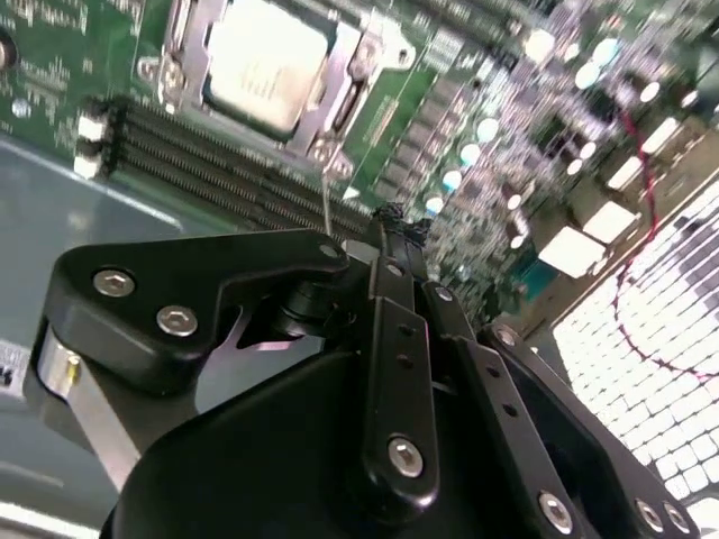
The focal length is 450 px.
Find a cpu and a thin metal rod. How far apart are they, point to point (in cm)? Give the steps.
Cpu: at (261, 65), depth ≈ 17.8 cm
Thin metal rod: at (326, 191), depth ≈ 21.7 cm
Difference across the image ≈ 5.0 cm
Depth difference = 21.7 − 17.8 = 3.9 cm
Total distance = √(difference across the image² + depth difference²) = √(5.0² + 3.9²) = 6.3 cm
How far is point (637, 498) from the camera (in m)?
0.079
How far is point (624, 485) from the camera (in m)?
0.080
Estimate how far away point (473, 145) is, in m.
0.189
